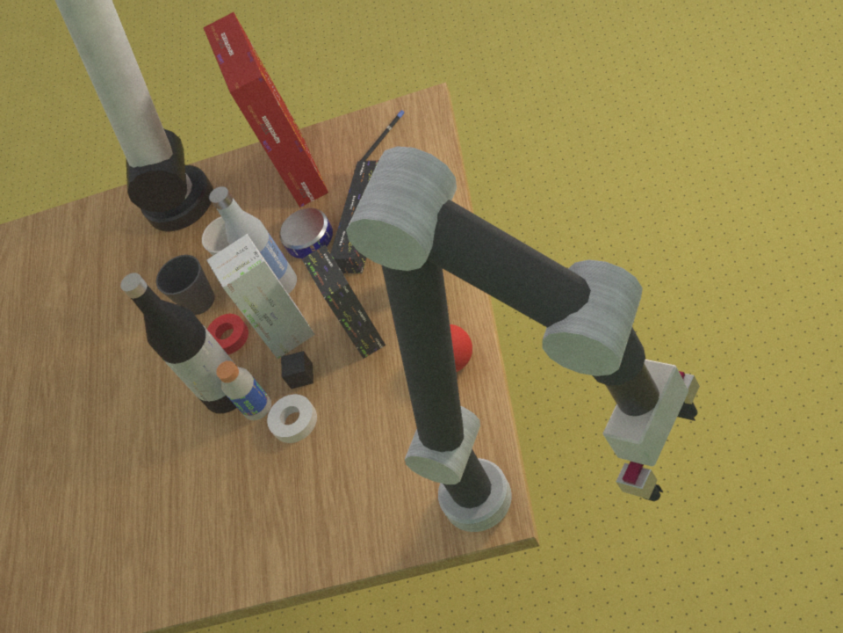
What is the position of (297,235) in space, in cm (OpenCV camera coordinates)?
(-20.4, -13.3, 185.3)

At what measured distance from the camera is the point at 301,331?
68.91 inches

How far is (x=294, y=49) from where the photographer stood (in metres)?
3.248

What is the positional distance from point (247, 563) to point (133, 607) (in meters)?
0.177

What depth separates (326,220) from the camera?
73.07 inches

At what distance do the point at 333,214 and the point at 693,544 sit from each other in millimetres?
903

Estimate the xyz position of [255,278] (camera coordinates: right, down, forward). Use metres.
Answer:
(-0.240, -0.055, 1.629)

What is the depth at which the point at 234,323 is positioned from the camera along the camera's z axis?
5.933 feet

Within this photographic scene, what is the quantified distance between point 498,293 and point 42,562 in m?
1.021

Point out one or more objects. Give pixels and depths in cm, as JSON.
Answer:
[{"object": "can", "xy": [306, 232], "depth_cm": 185.0}]

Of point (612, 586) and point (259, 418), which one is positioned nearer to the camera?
point (259, 418)

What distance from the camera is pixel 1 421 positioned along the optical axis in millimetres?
1868

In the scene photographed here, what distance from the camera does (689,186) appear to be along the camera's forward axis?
8.386 feet

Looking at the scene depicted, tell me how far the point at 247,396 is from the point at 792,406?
3.639ft

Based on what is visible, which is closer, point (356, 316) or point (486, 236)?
point (486, 236)

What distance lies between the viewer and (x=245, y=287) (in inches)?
64.26

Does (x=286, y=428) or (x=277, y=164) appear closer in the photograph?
(x=286, y=428)

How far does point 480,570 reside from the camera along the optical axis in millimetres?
2195
